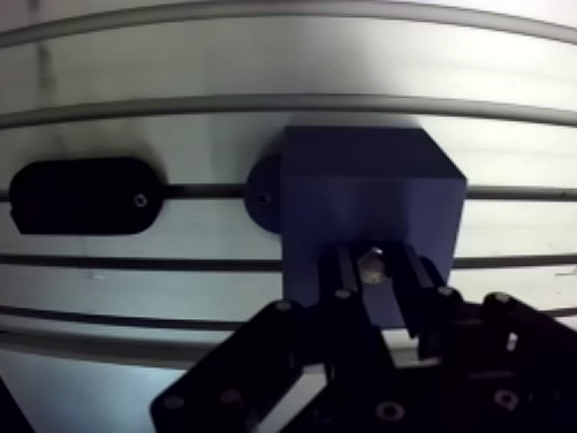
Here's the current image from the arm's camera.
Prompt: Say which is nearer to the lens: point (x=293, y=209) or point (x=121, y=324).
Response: point (x=293, y=209)

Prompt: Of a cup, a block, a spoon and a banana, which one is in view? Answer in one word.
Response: Block

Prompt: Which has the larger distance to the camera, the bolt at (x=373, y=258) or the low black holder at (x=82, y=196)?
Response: low black holder

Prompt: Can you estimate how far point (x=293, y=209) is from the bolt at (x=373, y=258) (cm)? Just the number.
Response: 3.8

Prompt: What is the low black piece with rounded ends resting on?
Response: The pale, grooved surface

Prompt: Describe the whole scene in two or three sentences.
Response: A pale surface with long, dark grooves running across it holds a dark blue, box-shaped block and a low black piece with rounded ends. A black gripper reaches in from the bottom, with a small shiny metal piece between its fingers. The lines of the surface look curved in the camera's view.

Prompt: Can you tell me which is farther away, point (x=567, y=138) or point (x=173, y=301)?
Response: point (x=173, y=301)

